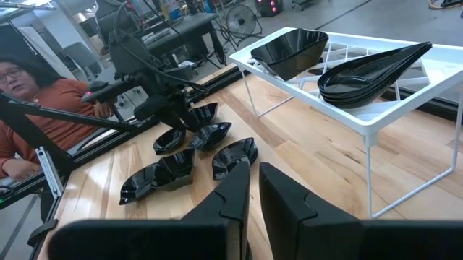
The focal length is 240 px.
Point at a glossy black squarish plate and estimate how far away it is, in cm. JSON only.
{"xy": [241, 151], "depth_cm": 42.7}
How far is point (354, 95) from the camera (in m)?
0.212
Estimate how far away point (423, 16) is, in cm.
235.4
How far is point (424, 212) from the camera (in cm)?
26.2
